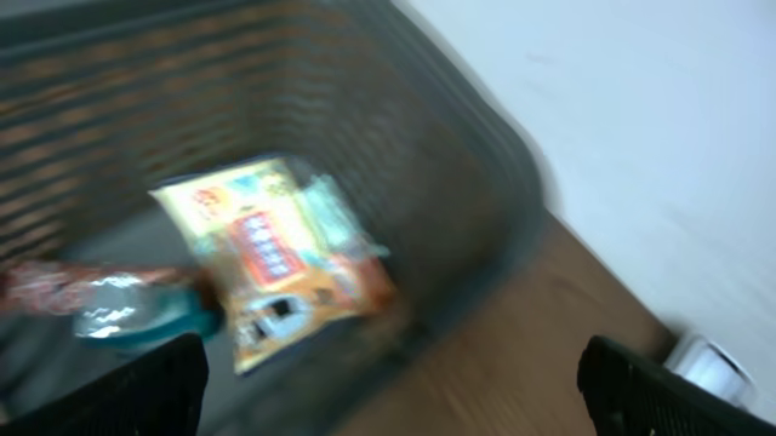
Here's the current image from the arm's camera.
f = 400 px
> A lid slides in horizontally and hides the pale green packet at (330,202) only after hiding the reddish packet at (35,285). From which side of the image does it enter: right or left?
left
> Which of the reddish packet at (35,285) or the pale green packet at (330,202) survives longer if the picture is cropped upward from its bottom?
the pale green packet
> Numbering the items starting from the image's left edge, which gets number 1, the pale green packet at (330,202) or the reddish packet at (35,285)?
the reddish packet
